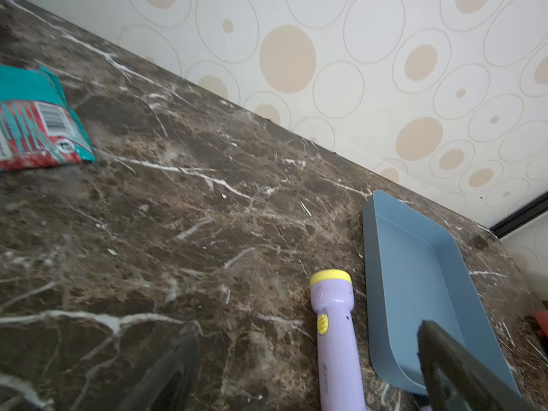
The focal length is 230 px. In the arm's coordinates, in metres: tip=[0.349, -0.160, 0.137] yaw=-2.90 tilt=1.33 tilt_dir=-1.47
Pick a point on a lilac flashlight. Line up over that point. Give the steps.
Lilac flashlight: at (333, 331)
Going straight down, the gripper lands at: (224, 395)
Offset right in the picture ≈ 0.078 m
Offset up in the picture ≈ 0.045 m
Picture right, in the arm's axes = (cos(yaw), sin(yaw)) = (cos(-2.90), sin(-2.90)) = (-0.971, -0.239)
Picture up, in the arm's axes = (-sin(yaw), cos(yaw)) = (0.239, -0.971)
Move = offset right × picture right + offset up × picture up = 0.078 × (-0.971, -0.239) + 0.045 × (0.239, -0.971) = (-0.065, -0.062) m
Goal = tip + move = (0.349, -0.160) + (-0.065, -0.062) = (0.284, -0.222) m
Distance to move = √((-0.065)² + (-0.062)²) = 0.090 m
Lined up already (within 0.02 m)? 0.090 ≥ 0.02, so no
